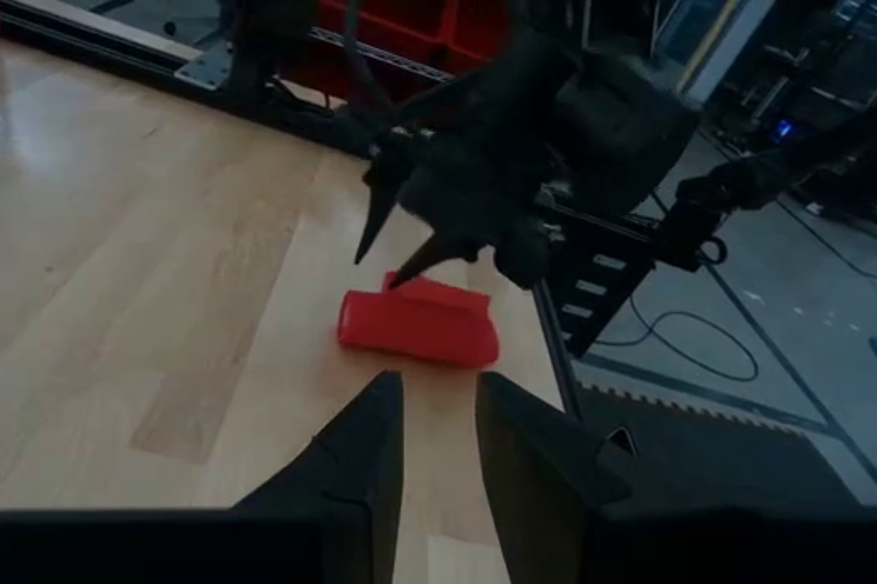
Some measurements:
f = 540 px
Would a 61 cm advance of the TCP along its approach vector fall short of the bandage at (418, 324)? no
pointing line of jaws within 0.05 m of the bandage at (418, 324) no
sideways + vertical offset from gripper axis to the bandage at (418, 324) right 0.9 cm, down 9.9 cm
